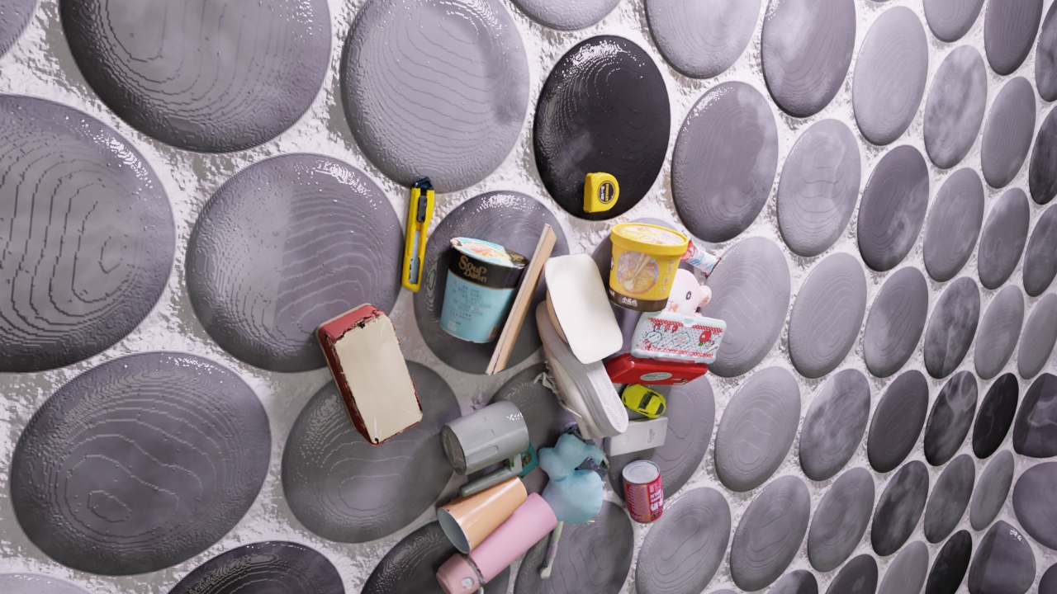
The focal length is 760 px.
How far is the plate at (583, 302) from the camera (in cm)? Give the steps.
Opposite edges: (561, 255), (599, 360)
Actual span ≈ 16.6 cm
Span in the image = √((599 − 561)² + (360 − 255)²) = 112 px
Distance = focal length × actual span / span in the image = 760 × 16.6 / 112 = 112.6 cm
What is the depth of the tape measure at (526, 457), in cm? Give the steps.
Opposite edges: (530, 441), (524, 476)
Actual span ≈ 5.6 cm
Span in the image = √((530 − 524)² + (476 − 441)²) = 36 px
Distance = focal length × actual span / span in the image = 760 × 5.6 / 36 = 118.2 cm
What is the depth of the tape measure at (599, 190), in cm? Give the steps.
Opposite edges: (600, 172), (600, 212)
Actual span ≈ 6.1 cm
Span in the image = 212 − 172 = 40 px
Distance = focal length × actual span / span in the image = 760 × 6.1 / 40 = 115.9 cm
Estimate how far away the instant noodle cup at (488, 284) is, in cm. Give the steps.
Opposite edges: (490, 241), (467, 341)
Actual span ≈ 13.8 cm
Span in the image = √((490 − 467)² + (341 − 241)²) = 103 px
Distance = focal length × actual span / span in the image = 760 × 13.8 / 103 = 101.8 cm
